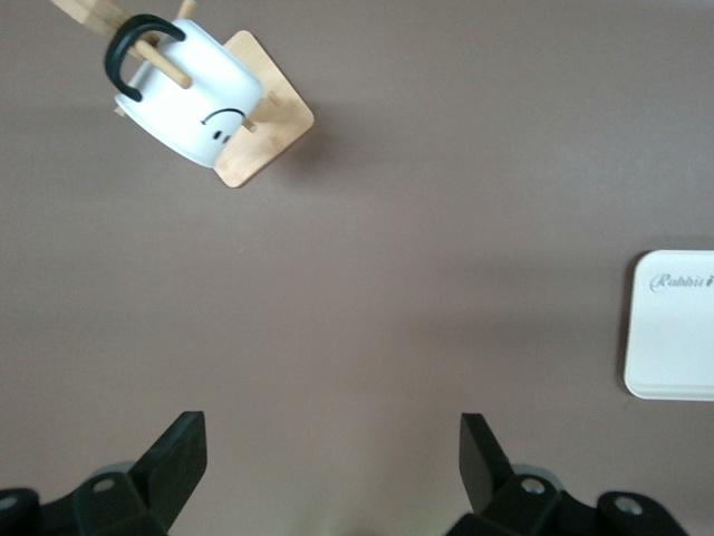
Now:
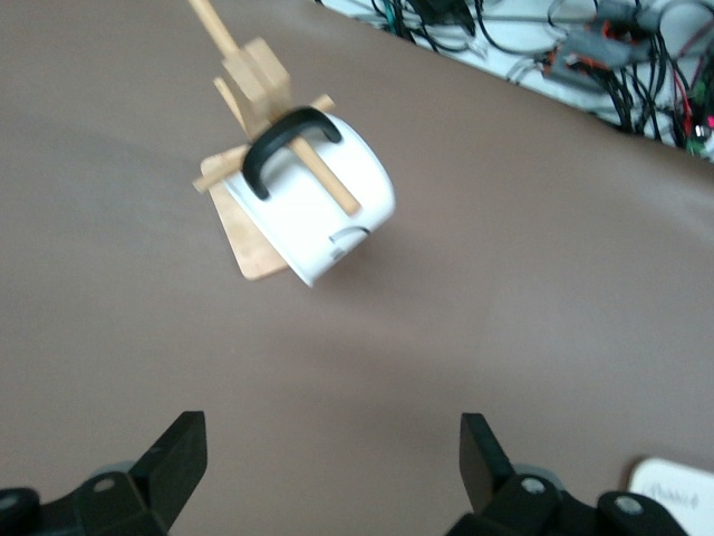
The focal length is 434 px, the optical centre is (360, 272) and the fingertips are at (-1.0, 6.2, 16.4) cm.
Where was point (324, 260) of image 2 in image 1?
[210, 144]
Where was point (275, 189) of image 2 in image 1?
[145, 91]
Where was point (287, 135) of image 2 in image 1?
[127, 42]
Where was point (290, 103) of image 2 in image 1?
[125, 14]
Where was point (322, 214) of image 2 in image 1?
[190, 101]
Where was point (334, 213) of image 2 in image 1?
[197, 101]
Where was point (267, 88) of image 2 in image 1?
[88, 8]
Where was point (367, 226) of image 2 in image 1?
[236, 106]
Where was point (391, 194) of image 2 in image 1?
[244, 73]
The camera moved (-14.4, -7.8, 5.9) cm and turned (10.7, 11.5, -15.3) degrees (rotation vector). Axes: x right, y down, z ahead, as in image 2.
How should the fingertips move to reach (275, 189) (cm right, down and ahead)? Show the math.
In image 1: (145, 91)
Lens distortion: small
Without the rotation = (145, 91) rotated by (-10.7, -11.5, 15.3) degrees = (96, 102)
Disparity in x = 96 − 275 = -179 px
Pixels from centre = 96 − 360 = -264 px
Depth = (focal length × move right − pixels from centre × move ahead) ÷ disparity = (434 × (-14.4) − (-264) × 5.9) ÷ (-179) = (-6249.6 − (-1557.6)) ÷ (-179) = -4692 ÷ (-179) = 26.2 cm
Right of the camera = (x − centre x) × depth ÷ focal length = (275 − 360) × 26.2 ÷ 434 = -5.1 cm
Down from the camera = (y − centre y) × depth ÷ focal length = (189 − 272) × 26.2 ÷ 434 = -5.0 cm
From the fingertips = (right, down, depth) − fingertips = (-5.1, -5.0, 26.2) − (-1.0, 6.2, 16.4) = (-4.1, -11.2, 9.8) cm
Would the fingertips close on that exact spot? no
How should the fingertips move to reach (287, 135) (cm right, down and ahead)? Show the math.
In image 1: (127, 42)
Lens distortion: small
Without the rotation = (127, 42) rotated by (-10.7, -11.5, 15.3) degrees = (95, 53)
Disparity in x = 95 − 287 = -192 px
Pixels from centre = 95 − 360 = -265 px
Depth = (focal length × move right − pixels from centre × move ahead) ÷ disparity = (434 × (-14.4) − (-265) × 5.9) ÷ (-192) = (-6249.6 − (-1563.5)) ÷ (-192) = -4686.1 ÷ (-192) = 24.4 cm
Right of the camera = (x − centre x) × depth ÷ focal length = (287 − 360) × 24.4 ÷ 434 = -4.1 cm
Down from the camera = (y − centre y) × depth ÷ focal length = (135 − 272) × 24.4 ÷ 434 = -7.7 cm
From the fingertips = (right, down, depth) − fingertips = (-4.1, -7.7, 24.4) − (-1.0, 6.2, 16.4) = (-3.1, -13.9, 8.0) cm
Would the fingertips close on that exact spot? no
